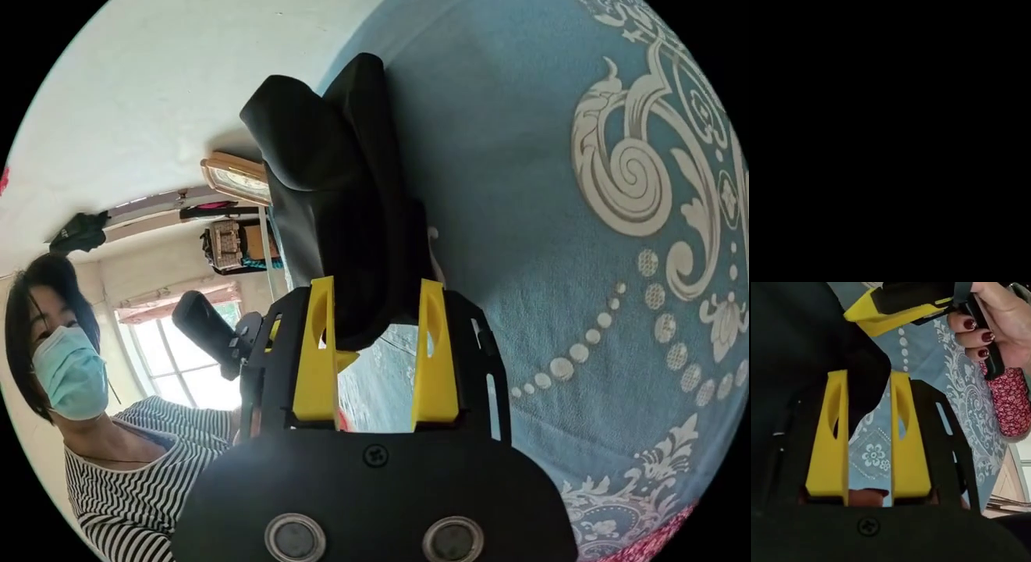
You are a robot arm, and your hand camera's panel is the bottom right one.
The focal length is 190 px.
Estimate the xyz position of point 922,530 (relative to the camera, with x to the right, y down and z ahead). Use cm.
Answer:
(1.0, 3.3, 5.5)

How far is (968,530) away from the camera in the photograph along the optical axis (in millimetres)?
55

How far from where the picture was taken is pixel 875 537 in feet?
0.172

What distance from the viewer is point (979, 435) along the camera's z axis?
0.597 meters

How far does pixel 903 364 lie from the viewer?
0.430 meters

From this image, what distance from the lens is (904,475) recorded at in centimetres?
7.4

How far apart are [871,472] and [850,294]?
1.217 ft

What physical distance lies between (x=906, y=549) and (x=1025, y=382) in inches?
26.29

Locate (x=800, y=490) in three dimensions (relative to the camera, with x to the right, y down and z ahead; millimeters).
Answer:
(-33, 27, 66)

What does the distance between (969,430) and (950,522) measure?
0.551 meters

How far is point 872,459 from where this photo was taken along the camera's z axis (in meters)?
0.355

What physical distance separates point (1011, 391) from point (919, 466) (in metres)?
0.634

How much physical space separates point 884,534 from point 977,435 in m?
0.606

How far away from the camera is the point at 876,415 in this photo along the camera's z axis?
1.178 ft

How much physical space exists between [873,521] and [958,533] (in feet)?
0.088

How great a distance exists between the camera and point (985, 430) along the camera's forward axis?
622mm

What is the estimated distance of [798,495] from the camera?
0.065 m

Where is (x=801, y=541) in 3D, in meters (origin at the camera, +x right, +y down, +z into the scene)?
(-0.025, 0.037, 0.048)
